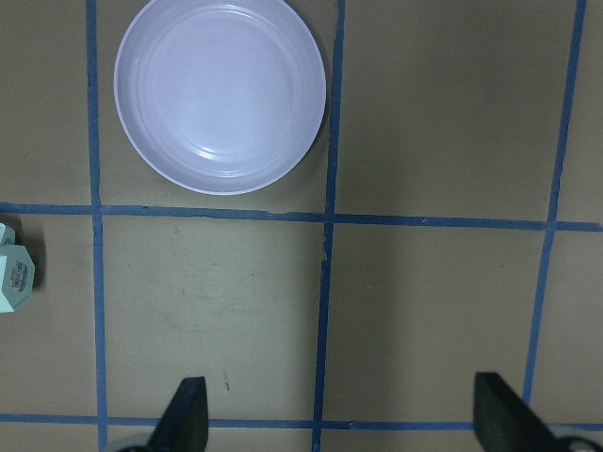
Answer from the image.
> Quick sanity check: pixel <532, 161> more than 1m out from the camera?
nope
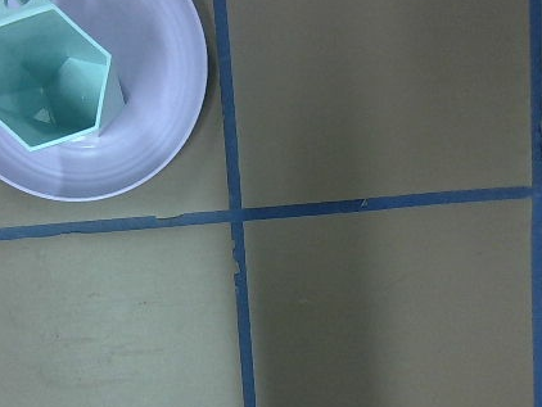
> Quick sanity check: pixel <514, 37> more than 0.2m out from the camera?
yep
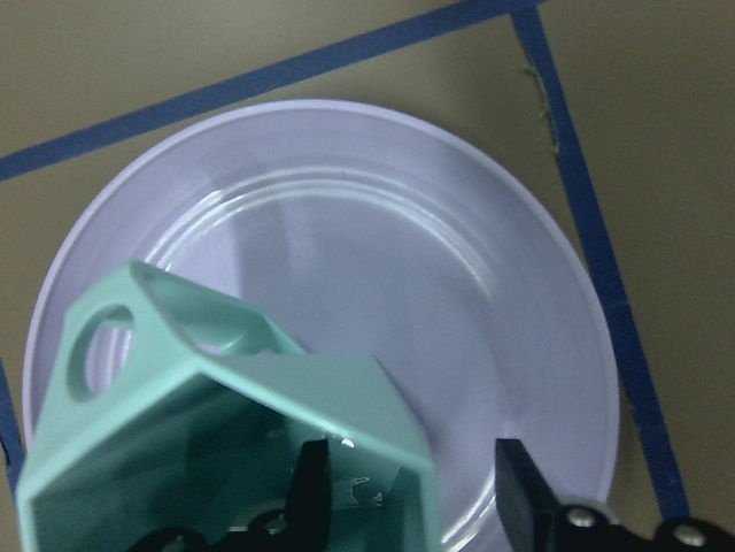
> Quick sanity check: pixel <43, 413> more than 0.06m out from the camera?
yep
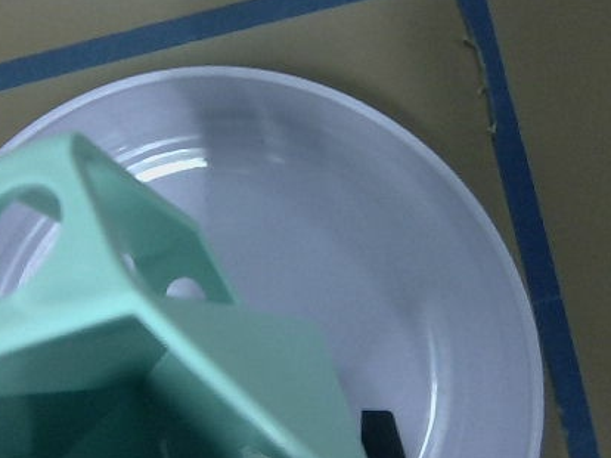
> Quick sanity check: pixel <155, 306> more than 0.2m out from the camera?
nope
